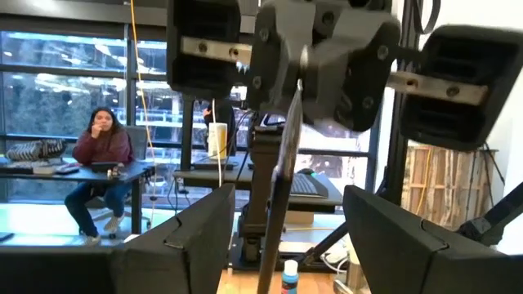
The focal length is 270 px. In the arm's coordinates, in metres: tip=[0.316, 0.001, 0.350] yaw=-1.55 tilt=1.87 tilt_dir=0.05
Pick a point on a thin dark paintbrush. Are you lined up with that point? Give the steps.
Thin dark paintbrush: pixel (278, 188)
Where the gripper would land if it went straight down: (288, 195)
Offset right in the picture ≈ -0.005 m
Offset up in the picture ≈ -0.013 m, after correcting for the viewing angle (in raw pixels, the point is above the landing spot)
Picture right, in the arm's axes = (cos(yaw), sin(yaw)) = (cos(-1.55), sin(-1.55)) = (0.021, -1.000)
Picture up, in the arm's axes = (-sin(yaw), cos(yaw)) = (1.000, 0.021)
Move = offset right × picture right + offset up × picture up = -0.005 × (0.021, -1.000) + (-0.013) × (1.000, 0.021) = (-0.013, 0.005) m
Goal = tip + move = (0.316, 0.001) + (-0.013, 0.005) = (0.303, 0.006) m
Length of the move = √((-0.013)² + 0.005²) = 0.014 m
Lined up (within 0.02 m)? 0.014 < 0.02, so yes
